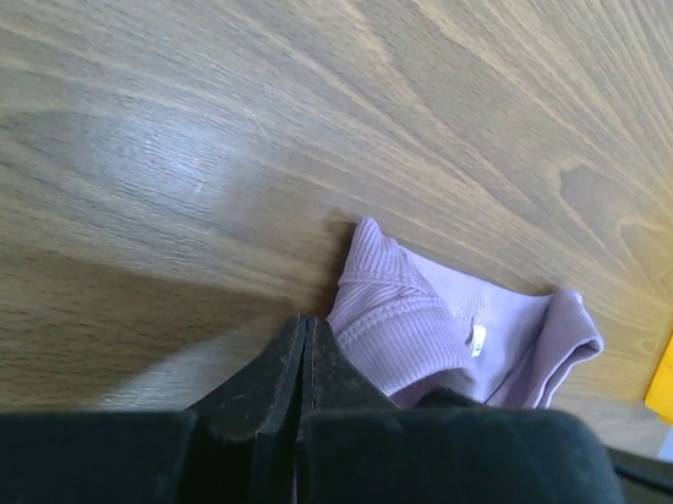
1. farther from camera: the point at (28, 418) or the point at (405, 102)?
The point at (405, 102)
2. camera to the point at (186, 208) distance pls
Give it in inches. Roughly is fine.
Approx. 5 inches
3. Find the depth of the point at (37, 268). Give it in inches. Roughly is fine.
Approx. 4 inches
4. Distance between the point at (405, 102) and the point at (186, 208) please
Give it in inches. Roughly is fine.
Approx. 3 inches
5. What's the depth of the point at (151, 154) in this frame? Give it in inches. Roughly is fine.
Approx. 5 inches
